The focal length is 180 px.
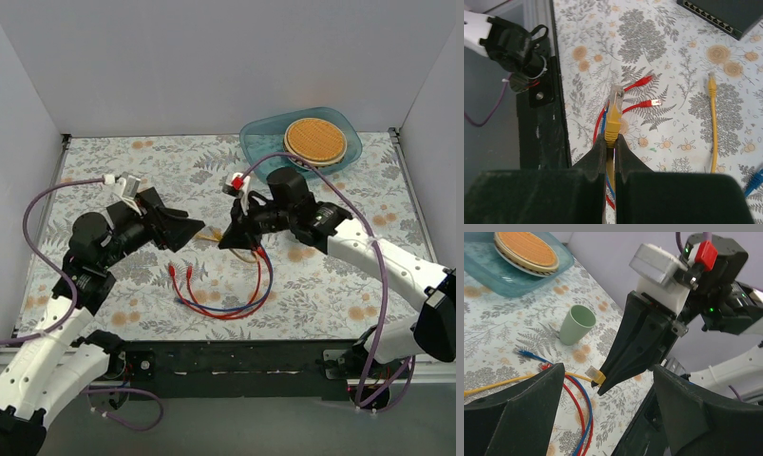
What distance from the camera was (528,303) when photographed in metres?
0.53

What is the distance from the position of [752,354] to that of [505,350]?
574 mm

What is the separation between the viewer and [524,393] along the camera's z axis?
84 mm

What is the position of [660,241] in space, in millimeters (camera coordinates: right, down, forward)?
(190, -396, 689)

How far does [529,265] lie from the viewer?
540 mm

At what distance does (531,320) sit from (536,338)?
6.0cm

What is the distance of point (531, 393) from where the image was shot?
8.8cm

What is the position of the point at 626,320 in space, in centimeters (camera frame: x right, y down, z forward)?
(2.0, -2.9, 21.5)

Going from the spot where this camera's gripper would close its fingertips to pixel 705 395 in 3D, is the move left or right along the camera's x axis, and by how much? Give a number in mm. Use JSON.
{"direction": "right", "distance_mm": 45}

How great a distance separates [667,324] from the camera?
0.19 m

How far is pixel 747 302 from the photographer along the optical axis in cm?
25.2

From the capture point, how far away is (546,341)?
0.50 m

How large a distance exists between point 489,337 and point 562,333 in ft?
0.56

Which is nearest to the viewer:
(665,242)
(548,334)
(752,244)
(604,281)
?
(548,334)

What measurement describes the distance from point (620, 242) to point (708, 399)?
824 mm

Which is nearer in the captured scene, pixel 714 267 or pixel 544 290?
pixel 714 267

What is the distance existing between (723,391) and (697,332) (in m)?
0.27

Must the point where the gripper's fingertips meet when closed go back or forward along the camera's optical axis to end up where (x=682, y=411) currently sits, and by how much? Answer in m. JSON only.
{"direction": "back", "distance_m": 0.060}

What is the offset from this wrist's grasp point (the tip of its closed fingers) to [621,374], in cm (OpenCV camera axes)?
(1.6, 1.9, 8.7)

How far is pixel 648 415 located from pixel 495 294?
552mm

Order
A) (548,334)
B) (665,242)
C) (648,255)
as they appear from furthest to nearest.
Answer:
(665,242) → (548,334) → (648,255)

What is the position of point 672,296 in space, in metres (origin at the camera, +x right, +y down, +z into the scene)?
(0.064, -0.051, 0.188)

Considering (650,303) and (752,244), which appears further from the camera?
(752,244)

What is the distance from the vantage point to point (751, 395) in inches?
27.68

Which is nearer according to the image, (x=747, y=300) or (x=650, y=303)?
(x=650, y=303)

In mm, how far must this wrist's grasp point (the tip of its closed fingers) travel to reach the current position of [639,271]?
91

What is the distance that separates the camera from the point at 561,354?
19.72 inches
